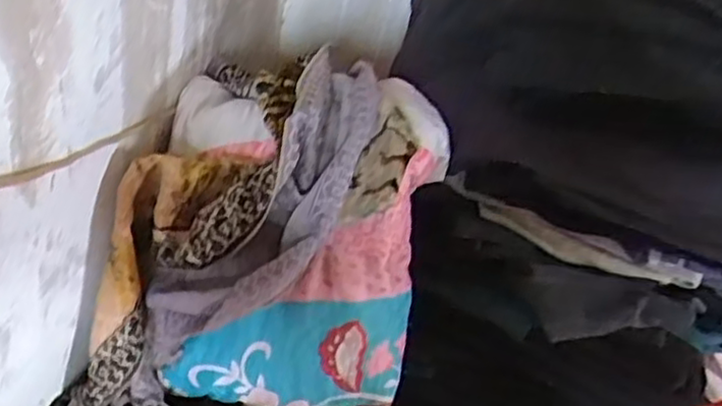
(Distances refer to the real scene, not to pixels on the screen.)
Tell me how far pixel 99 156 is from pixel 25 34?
0.725 ft

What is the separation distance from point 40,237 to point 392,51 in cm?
88.1

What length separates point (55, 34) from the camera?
0.586 meters

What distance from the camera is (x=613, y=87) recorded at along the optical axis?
2.715 ft

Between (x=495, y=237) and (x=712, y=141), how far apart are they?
25.0 centimetres

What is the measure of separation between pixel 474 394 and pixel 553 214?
0.881 feet

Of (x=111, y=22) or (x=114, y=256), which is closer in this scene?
(x=111, y=22)

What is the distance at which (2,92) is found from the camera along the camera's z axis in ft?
1.740

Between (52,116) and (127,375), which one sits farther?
(127,375)

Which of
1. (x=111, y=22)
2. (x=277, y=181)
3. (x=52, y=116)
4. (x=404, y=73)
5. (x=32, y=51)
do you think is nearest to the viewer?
(x=32, y=51)

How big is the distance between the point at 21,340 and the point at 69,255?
0.329 ft

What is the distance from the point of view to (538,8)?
82.4 centimetres

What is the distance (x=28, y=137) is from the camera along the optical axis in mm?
582

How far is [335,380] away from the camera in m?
0.862

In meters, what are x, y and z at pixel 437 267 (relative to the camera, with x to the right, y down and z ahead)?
(0.093, 0.082, 0.960)

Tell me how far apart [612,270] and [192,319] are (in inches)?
20.01

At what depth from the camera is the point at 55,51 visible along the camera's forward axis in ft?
1.933

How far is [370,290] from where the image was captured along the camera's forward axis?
2.752 feet

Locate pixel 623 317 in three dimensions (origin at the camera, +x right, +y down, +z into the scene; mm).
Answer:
(298, 134, 910)

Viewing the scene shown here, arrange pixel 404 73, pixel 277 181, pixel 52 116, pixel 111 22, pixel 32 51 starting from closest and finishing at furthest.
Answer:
1. pixel 32 51
2. pixel 52 116
3. pixel 111 22
4. pixel 277 181
5. pixel 404 73

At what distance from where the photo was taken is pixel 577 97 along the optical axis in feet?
2.772

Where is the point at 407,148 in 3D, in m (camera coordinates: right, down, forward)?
(0.047, -0.060, 0.801)

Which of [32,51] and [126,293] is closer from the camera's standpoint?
[32,51]
